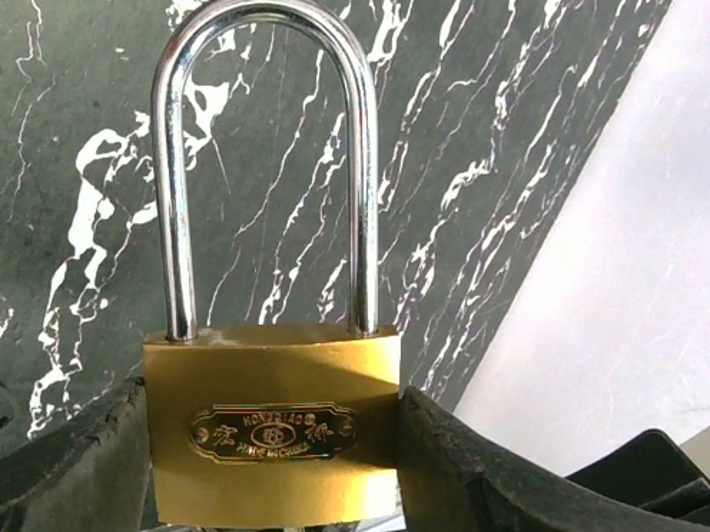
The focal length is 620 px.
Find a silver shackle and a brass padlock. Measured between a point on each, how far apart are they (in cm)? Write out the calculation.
Silver shackle: pixel (249, 6), depth ≈ 11.9 cm
Brass padlock: pixel (269, 395), depth ≈ 13.7 cm
Offset in the image plane ≈ 7.7 cm
Depth offset = 13.7 - 11.9 = 1.8 cm
Distance = sqrt(offset in the image plane^2 + depth offset^2) = sqrt(7.7^2 + 1.8^2) = 7.9 cm
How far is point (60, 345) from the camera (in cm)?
26.2
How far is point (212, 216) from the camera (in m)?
0.290
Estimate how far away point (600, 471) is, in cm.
19.1
